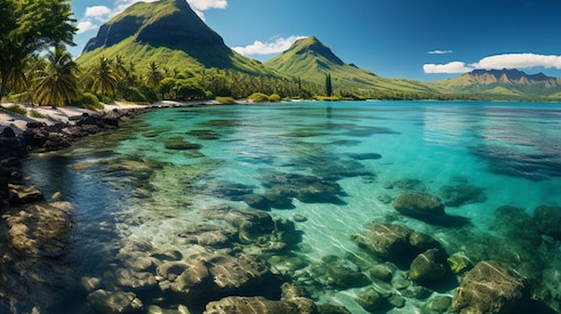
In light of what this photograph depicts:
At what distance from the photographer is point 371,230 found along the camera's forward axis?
1314 centimetres

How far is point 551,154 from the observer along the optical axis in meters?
29.4

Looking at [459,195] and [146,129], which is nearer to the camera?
[459,195]

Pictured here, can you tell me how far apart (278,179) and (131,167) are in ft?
35.0

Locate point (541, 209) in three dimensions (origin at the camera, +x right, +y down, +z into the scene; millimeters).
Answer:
(12443, 2507, 15193)

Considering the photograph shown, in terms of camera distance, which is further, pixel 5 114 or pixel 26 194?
pixel 5 114

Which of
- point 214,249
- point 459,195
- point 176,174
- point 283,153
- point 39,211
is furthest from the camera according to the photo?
point 283,153

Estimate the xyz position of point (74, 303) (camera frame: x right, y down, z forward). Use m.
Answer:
(-5.12, 3.66, 8.58)

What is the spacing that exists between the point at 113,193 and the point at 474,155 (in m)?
28.7

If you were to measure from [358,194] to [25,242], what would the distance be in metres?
14.6

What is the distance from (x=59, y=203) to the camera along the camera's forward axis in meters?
15.7

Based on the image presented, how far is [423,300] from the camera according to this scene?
9528 mm

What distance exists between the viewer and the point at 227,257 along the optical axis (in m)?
10.9

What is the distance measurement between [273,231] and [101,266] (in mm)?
6113

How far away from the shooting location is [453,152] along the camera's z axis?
103 ft

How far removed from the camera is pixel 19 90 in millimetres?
68153

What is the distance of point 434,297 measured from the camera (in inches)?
380

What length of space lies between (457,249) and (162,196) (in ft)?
45.0

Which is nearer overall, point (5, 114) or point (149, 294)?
point (149, 294)

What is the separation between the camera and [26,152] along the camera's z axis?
28.1 meters

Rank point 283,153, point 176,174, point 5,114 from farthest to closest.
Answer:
point 5,114 → point 283,153 → point 176,174

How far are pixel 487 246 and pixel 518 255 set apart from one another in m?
1.04

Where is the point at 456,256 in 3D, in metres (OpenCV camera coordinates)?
(6.49, 3.66, 11.87)
